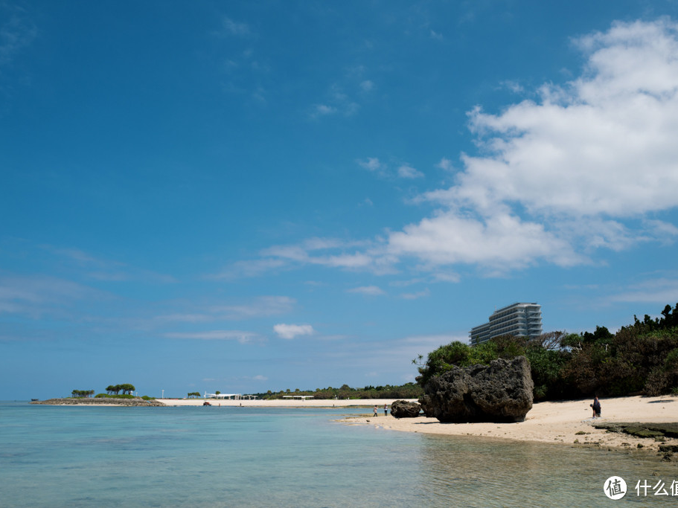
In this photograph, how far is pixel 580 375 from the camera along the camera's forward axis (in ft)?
134

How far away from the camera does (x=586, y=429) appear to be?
2528 cm

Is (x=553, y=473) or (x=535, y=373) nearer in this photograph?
(x=553, y=473)

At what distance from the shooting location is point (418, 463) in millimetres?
18714

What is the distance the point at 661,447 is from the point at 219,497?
16.7 meters

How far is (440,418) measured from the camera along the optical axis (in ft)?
118

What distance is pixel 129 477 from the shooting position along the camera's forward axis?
695 inches

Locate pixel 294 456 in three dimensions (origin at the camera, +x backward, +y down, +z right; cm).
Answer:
(-2290, 956, -209)

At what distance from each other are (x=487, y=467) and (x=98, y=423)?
164 ft

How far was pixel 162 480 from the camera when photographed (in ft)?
55.4

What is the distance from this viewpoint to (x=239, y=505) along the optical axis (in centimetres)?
1281

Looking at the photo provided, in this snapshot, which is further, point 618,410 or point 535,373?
point 535,373

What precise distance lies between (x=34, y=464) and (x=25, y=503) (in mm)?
9606

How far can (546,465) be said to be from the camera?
1692cm

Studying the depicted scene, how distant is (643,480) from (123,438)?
32.6 m

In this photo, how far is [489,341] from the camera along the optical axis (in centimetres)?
6408

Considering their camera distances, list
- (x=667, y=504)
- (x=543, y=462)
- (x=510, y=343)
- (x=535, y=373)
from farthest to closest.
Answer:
(x=510, y=343), (x=535, y=373), (x=543, y=462), (x=667, y=504)

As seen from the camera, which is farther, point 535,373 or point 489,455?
point 535,373

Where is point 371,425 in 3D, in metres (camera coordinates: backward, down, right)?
(-40.97, 14.58, 2.80)

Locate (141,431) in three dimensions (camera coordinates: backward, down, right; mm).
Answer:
(-41577, 15158, -16811)

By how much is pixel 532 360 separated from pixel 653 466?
32067 millimetres

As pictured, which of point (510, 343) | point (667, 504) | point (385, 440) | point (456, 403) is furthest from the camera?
point (510, 343)

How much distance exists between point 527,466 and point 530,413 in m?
21.3
